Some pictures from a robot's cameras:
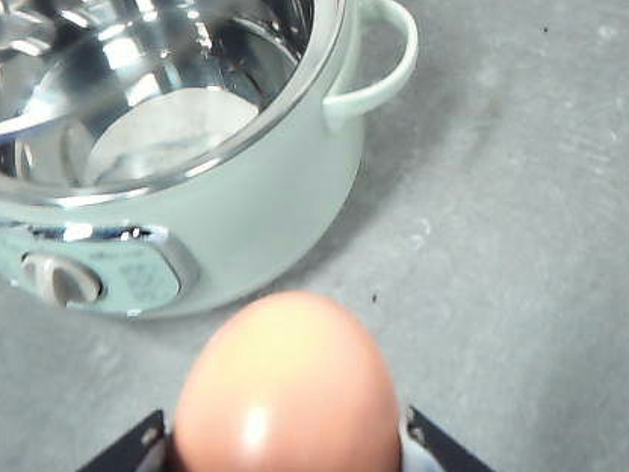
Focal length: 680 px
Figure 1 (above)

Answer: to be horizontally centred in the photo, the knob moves right.
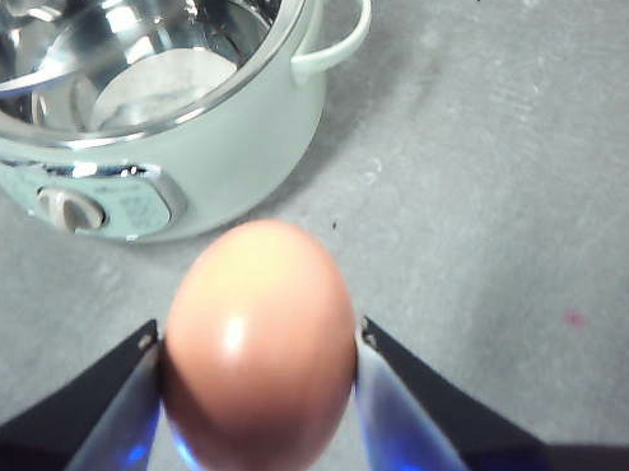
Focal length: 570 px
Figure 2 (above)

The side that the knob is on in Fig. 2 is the left.
